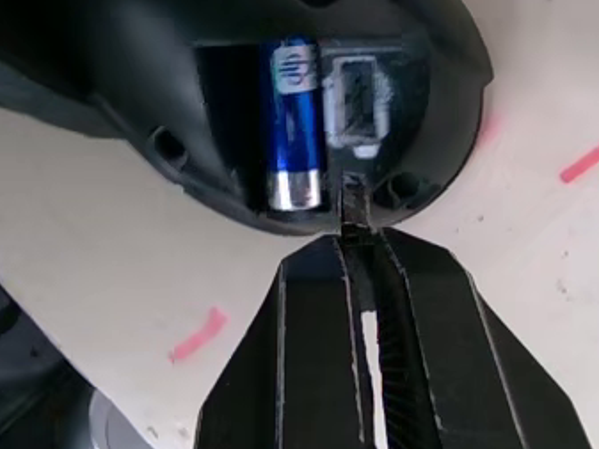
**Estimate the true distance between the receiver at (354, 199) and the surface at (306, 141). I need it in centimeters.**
1.4cm.

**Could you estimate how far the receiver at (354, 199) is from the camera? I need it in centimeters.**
12.7cm.

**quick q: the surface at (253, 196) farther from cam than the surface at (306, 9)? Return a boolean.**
True

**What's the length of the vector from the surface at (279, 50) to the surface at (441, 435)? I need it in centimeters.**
7.7cm.

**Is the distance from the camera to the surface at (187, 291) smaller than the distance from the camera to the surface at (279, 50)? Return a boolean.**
False

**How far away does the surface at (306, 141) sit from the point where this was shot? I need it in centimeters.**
12.8cm.

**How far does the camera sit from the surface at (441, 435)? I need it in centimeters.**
6.2cm.

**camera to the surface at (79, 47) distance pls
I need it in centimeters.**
12.9cm.

